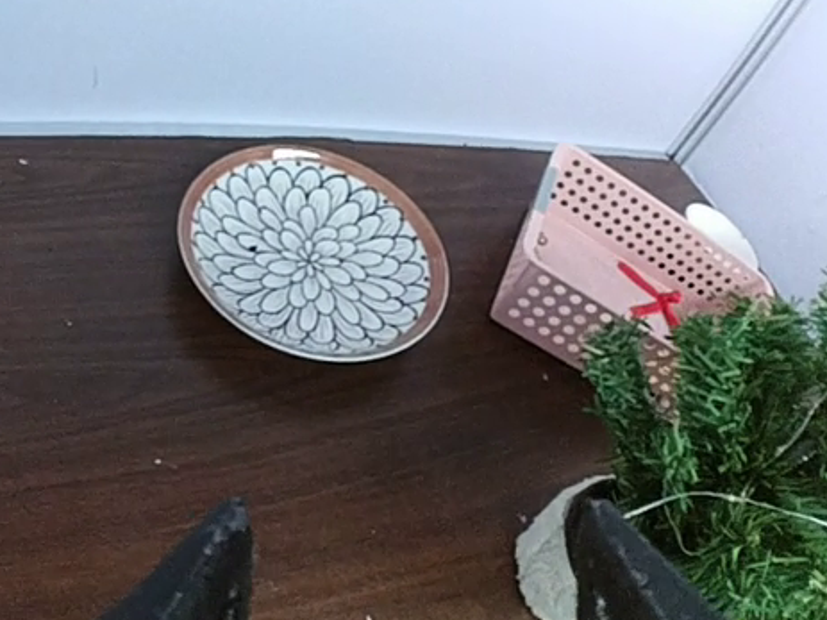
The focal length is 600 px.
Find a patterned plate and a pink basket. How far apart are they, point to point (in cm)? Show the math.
Patterned plate: at (306, 247), depth ~ 46.3 cm
Pink basket: at (602, 252), depth ~ 63.3 cm
Gap in the image plane ~ 29.1 cm
Depth gap = 63.3 - 46.3 = 17.0 cm
Straight-line distance = sqrt(gap in the image plane**2 + depth gap**2) = sqrt(29.1**2 + 17.0**2) = 33.7 cm
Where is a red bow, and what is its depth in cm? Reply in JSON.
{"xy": [663, 302], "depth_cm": 61.4}
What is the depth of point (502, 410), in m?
0.44
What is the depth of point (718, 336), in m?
0.23
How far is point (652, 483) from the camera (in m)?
0.25
